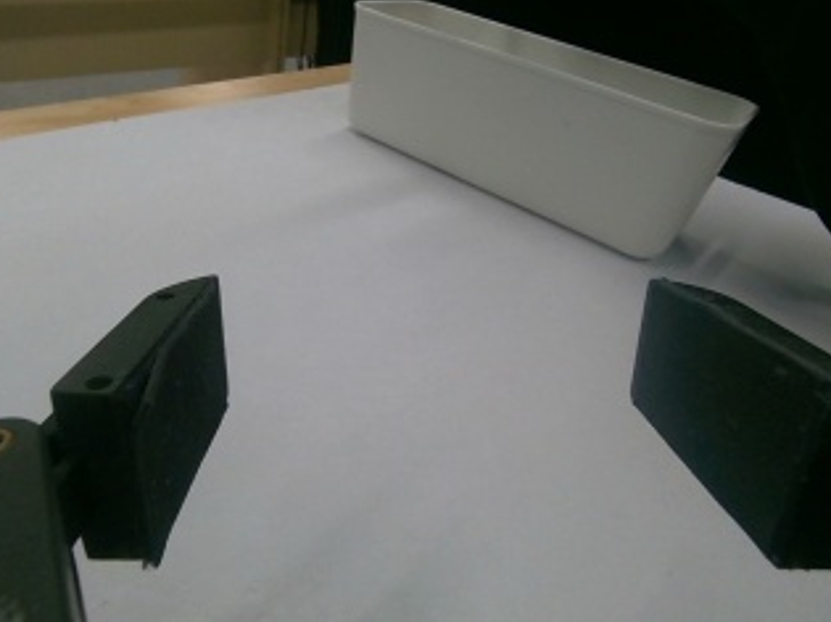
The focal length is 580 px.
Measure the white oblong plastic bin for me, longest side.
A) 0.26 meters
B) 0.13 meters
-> A)
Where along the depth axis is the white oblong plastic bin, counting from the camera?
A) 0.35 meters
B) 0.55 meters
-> A)
